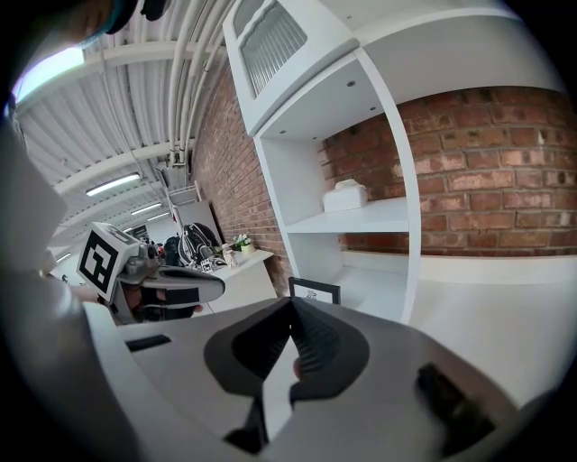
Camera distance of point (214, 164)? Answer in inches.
58.9
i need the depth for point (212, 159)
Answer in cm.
149.6
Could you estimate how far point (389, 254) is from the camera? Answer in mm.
383
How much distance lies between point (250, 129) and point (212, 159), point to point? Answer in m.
1.635
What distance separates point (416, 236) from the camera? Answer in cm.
13.9
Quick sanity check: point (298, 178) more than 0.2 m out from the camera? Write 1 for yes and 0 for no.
1
